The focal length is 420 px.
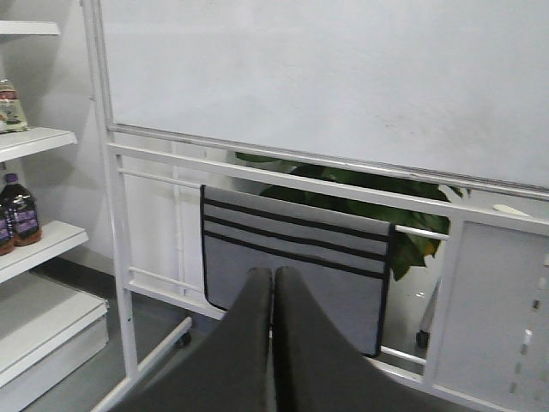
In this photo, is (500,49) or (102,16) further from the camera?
(102,16)

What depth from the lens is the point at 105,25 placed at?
0.951 meters

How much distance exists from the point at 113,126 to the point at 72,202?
2.119 ft

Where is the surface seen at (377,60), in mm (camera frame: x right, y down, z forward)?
(163, -212, 683)

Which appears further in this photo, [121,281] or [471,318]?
[121,281]

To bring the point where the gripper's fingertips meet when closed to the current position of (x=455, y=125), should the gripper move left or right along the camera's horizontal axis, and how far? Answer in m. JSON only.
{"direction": "right", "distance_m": 0.277}

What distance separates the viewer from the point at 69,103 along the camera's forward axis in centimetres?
144.3

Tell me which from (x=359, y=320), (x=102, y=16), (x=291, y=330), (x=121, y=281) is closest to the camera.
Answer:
(x=291, y=330)

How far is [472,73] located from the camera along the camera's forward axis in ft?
2.063

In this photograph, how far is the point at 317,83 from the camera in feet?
2.427

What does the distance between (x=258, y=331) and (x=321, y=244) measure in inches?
28.52

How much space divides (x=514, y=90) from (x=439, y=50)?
0.392 feet

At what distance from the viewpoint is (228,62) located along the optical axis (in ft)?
2.736

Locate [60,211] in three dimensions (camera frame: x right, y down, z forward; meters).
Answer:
(-0.804, 0.068, 1.599)

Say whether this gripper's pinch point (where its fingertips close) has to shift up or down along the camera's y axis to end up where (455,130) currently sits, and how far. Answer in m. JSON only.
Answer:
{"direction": "up", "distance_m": 0.128}

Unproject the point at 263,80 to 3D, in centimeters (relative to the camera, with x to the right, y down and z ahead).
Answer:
(-2.2, -20.9, 78.7)

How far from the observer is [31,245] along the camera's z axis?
3.930ft

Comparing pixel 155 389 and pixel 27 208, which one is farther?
pixel 27 208

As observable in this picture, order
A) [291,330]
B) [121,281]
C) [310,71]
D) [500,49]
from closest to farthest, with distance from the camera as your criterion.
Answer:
[291,330]
[500,49]
[310,71]
[121,281]

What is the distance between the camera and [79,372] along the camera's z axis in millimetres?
1316

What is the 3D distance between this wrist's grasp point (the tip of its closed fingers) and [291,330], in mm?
36

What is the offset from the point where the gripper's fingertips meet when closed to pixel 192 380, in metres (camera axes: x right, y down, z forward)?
(-0.013, -0.001, -0.054)

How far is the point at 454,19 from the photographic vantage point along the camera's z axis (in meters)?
0.619

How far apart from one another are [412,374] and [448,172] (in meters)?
0.411

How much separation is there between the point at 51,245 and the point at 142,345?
0.471 meters

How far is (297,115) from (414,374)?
54.6 cm

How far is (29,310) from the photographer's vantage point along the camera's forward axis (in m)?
1.337
